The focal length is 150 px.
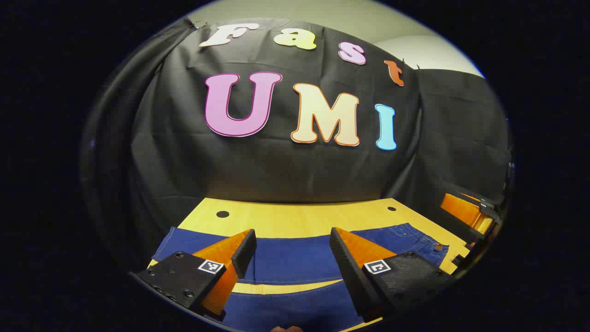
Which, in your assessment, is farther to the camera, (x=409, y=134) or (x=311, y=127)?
(x=409, y=134)

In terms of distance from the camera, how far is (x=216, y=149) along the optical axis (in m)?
0.52

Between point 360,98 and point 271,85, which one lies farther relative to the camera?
point 360,98

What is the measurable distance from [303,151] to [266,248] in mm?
414

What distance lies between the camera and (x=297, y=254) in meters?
0.34

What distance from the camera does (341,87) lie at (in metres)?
0.52

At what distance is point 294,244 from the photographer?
15.27 inches

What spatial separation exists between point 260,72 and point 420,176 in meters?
1.09

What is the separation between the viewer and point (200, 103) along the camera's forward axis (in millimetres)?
442

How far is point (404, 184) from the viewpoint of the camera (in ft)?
2.47

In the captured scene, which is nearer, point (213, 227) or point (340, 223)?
point (213, 227)

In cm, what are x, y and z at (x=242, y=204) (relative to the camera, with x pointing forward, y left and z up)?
(60.3, 23.4, -18.0)

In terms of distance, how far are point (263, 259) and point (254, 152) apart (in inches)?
16.44

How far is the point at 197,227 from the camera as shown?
0.40 meters

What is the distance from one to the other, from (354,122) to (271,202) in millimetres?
546

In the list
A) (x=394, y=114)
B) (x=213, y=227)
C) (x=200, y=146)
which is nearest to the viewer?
(x=213, y=227)

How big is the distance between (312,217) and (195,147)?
575 mm

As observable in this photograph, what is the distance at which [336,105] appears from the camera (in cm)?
53.1

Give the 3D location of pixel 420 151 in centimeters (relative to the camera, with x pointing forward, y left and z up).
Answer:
(68.4, -79.9, 12.7)

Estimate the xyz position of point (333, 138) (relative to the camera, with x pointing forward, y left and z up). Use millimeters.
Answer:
(576, -157, 141)

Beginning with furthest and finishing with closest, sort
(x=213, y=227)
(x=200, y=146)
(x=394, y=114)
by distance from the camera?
1. (x=394, y=114)
2. (x=200, y=146)
3. (x=213, y=227)

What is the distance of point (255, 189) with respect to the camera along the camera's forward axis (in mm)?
614

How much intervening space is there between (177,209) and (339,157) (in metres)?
0.84
